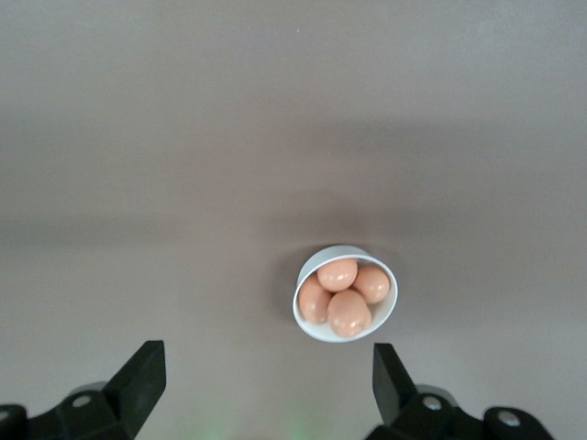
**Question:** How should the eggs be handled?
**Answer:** Grip them gently and avoid squeezing or dropping them, as they may crack.

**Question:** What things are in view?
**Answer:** A small bowl of eggs on a plain grey surface, with two black gripper fingers at the bottom edge.

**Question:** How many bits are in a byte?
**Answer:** Eight bits

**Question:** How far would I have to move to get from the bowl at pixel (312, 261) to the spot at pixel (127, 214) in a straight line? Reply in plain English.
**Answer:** The spot at pixel (127, 214) lies at a distance from the bowl at pixel (312, 261) of about 20.3 centimetres.

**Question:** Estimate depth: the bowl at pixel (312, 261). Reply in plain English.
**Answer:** The bowl at pixel (312, 261) appears at a camera distance of 39.7 centimetres.

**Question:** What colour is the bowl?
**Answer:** White

